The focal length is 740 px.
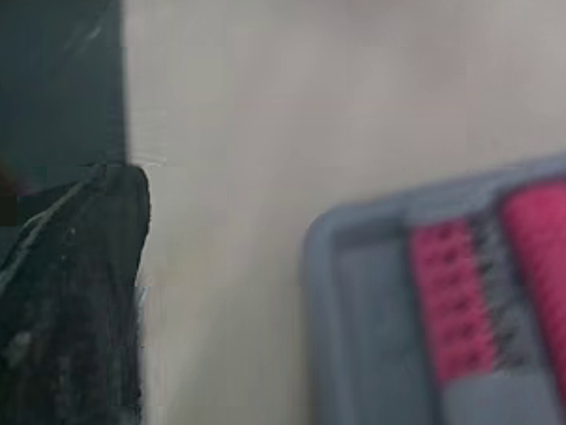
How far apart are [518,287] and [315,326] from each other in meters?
0.058

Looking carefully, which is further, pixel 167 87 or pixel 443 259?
pixel 167 87

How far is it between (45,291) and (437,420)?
0.145 meters

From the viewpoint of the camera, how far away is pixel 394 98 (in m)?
0.259

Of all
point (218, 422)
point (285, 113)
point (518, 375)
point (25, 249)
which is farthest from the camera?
point (285, 113)

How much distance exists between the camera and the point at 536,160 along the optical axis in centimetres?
21.0

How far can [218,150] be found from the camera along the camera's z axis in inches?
10.66

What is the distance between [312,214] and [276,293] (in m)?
0.029

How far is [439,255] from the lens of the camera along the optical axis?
207mm

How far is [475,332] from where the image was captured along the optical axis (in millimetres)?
195

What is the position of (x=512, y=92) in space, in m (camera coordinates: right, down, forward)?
(0.079, -0.041, 0.245)

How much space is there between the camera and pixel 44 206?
0.258 feet

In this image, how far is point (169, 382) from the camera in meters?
0.227

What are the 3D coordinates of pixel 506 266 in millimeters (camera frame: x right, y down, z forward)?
(64, 16, 208)

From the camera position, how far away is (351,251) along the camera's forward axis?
222mm

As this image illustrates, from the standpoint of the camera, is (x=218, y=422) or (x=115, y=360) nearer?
(x=115, y=360)

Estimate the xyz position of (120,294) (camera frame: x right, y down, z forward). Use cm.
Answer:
(-1.9, 1.0, 9.2)

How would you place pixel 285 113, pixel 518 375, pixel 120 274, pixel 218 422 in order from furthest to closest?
1. pixel 285 113
2. pixel 218 422
3. pixel 518 375
4. pixel 120 274

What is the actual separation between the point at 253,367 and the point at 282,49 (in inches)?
5.05

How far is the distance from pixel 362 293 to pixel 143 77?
0.470ft

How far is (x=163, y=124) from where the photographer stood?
11.30 inches

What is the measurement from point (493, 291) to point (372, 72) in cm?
10.1

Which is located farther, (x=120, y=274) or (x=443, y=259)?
(x=443, y=259)
